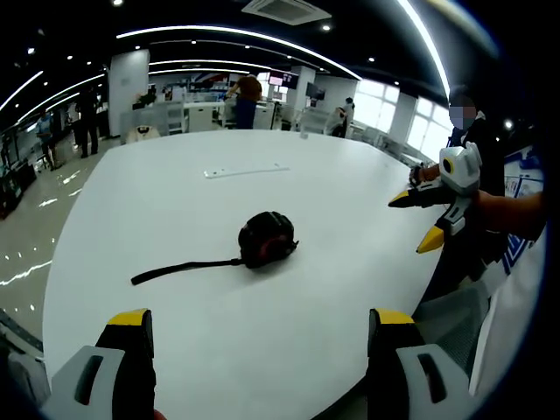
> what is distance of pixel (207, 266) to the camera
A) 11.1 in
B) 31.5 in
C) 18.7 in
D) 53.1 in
A
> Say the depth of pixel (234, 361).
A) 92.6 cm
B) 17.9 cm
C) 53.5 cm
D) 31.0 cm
B
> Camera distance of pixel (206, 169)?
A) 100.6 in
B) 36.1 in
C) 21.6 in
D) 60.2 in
C
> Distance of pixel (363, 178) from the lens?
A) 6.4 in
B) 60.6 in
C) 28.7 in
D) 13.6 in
C
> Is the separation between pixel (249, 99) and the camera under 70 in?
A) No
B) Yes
A
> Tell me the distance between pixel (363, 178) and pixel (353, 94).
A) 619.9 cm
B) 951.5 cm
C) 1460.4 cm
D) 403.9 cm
A
